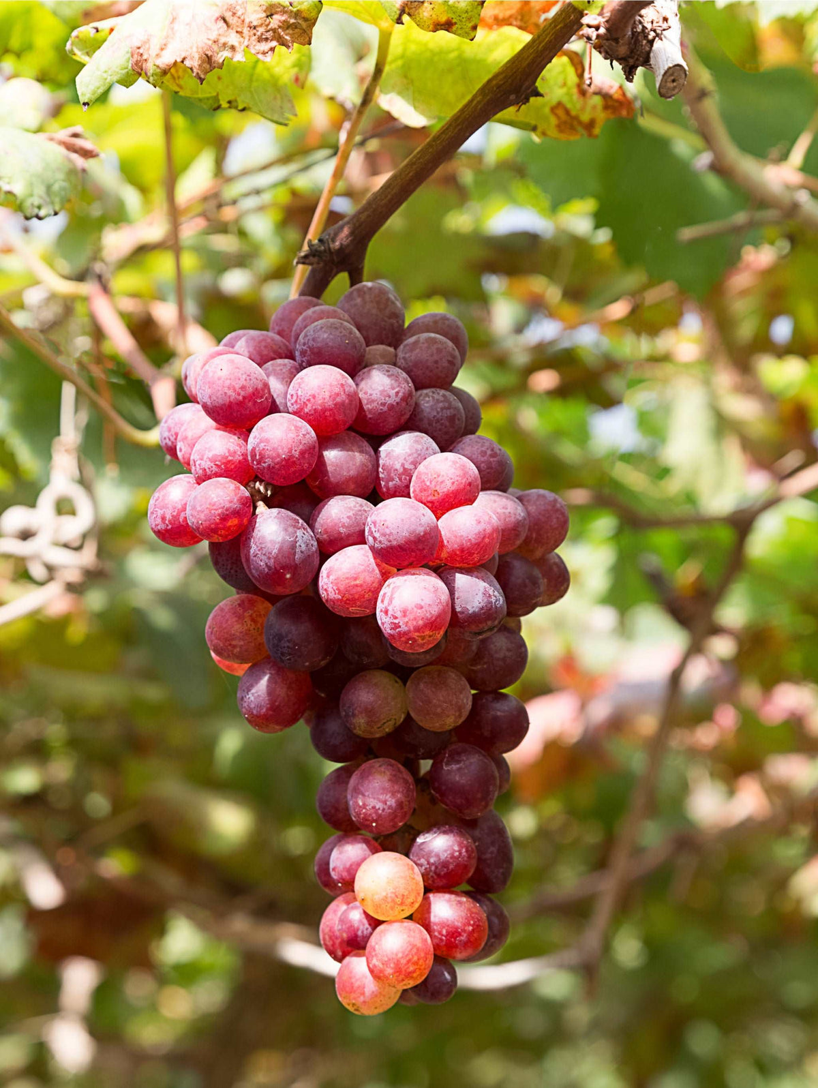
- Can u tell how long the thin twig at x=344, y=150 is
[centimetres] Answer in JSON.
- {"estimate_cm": 9.4}
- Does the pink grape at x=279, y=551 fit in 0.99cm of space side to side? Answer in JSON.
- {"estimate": false}
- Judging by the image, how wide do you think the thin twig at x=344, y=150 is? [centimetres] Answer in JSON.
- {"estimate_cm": 0.4}
